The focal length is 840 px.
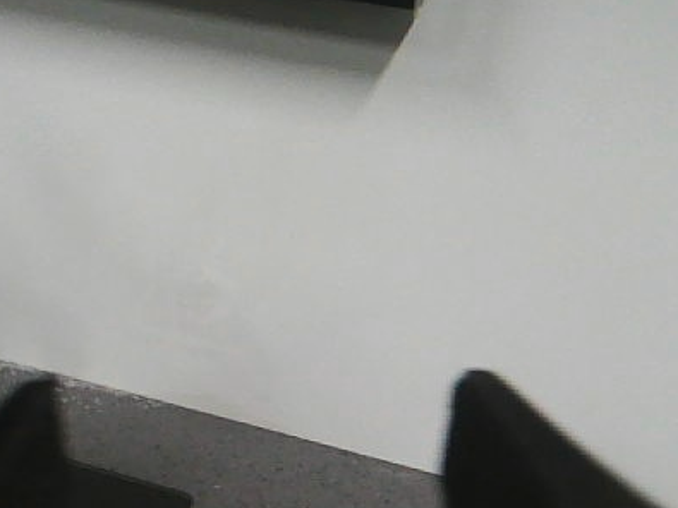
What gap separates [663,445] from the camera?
0.56 metres

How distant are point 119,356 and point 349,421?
0.566ft

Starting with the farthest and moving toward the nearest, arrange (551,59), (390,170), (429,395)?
(429,395) → (390,170) → (551,59)

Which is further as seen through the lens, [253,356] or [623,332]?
[253,356]

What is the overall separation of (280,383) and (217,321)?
6.2cm

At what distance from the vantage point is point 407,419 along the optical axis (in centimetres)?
58.8

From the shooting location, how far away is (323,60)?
524 mm

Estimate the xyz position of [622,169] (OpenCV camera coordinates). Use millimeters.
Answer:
(166, -51, 515)

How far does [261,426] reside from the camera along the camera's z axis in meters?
0.61

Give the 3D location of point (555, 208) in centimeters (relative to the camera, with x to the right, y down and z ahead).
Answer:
(13.1, -2.8, 52.8)

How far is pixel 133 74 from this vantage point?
0.54m

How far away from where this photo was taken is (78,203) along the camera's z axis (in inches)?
22.72

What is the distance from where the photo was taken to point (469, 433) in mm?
107

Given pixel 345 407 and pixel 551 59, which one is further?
pixel 345 407

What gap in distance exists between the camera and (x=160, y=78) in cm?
54.2

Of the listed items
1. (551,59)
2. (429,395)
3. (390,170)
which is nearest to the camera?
(551,59)

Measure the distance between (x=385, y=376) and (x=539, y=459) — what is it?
19.44 inches

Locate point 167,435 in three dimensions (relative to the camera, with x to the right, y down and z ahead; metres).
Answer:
(-0.117, 0.123, 0.573)

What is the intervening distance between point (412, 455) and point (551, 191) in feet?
0.68

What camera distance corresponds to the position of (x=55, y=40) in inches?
21.47

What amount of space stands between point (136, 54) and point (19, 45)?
0.09 meters

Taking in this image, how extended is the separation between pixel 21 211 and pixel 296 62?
22.8 cm

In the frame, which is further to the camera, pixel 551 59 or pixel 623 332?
pixel 623 332
